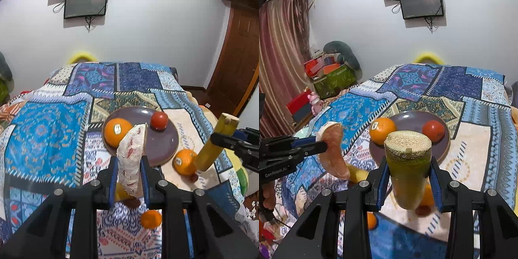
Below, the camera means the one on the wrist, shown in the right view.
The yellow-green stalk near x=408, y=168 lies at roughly 3.6 in from the camera.
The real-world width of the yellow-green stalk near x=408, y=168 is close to 1.3 in.
